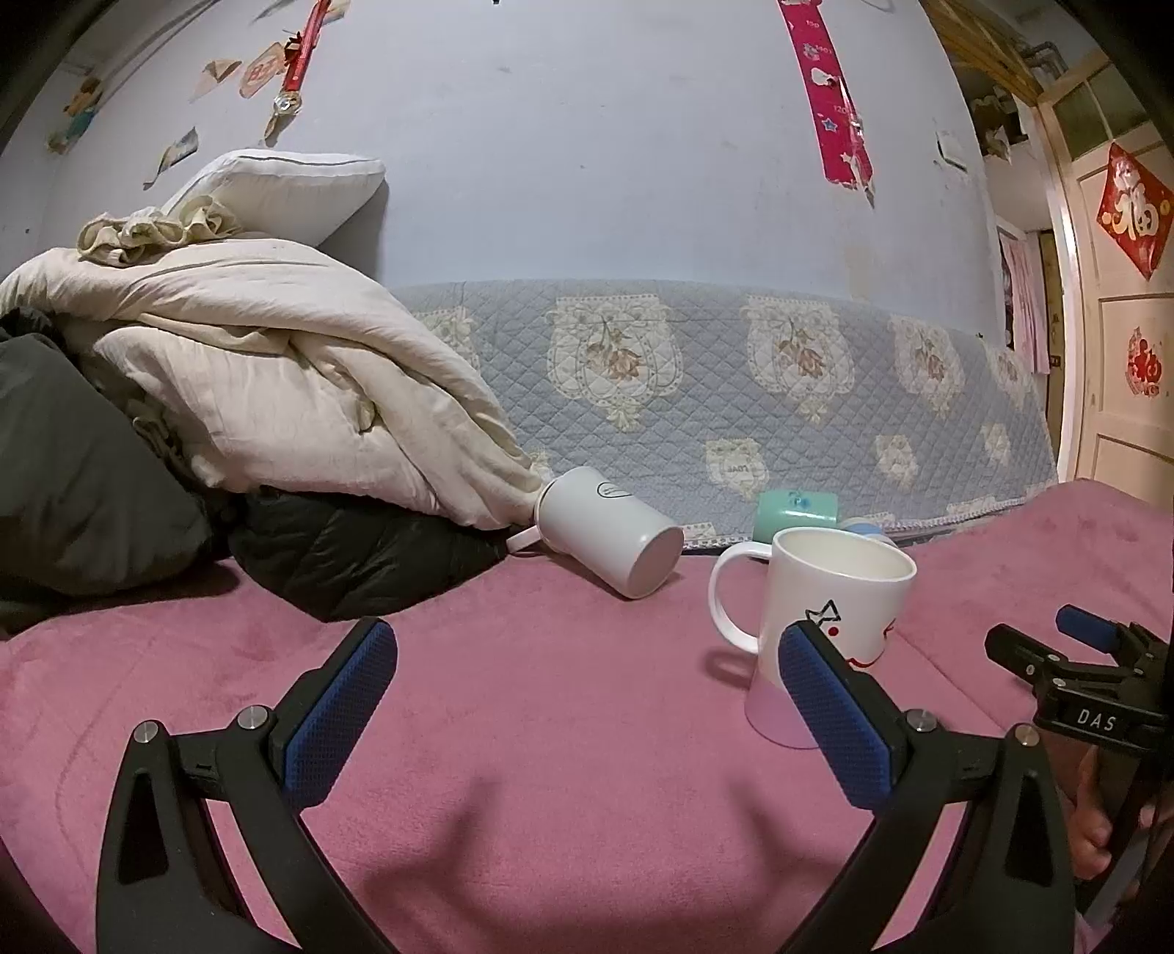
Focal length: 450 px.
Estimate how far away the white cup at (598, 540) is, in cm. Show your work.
Real span ≈ 13.2 cm
Edges: (538, 501), (662, 582)
Apparent span = sqrt((662 - 538)^2 + (582 - 501)^2) = 148 px
Depth = focal length * real span / apparent span = 450 * 13.2 / 148 = 40.1 cm
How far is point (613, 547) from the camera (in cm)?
36.1
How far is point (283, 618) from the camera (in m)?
0.29
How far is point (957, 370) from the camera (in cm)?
61.3
